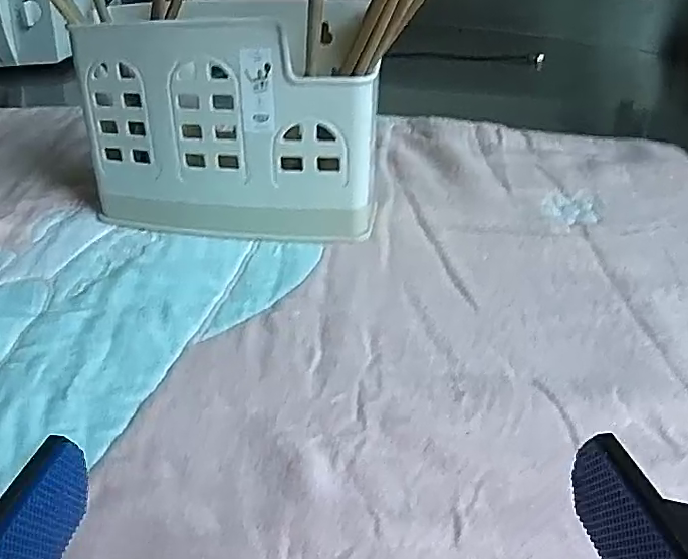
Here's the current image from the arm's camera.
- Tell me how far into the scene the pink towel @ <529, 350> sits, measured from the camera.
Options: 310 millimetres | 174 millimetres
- 310 millimetres
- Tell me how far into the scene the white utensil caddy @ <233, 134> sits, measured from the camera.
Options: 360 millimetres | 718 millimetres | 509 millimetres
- 360 millimetres
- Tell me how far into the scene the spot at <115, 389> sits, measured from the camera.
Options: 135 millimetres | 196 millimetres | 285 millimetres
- 285 millimetres
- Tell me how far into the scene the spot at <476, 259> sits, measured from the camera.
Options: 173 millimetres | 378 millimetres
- 378 millimetres
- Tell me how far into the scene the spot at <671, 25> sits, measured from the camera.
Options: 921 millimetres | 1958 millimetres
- 921 millimetres
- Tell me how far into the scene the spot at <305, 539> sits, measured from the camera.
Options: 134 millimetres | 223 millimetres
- 223 millimetres
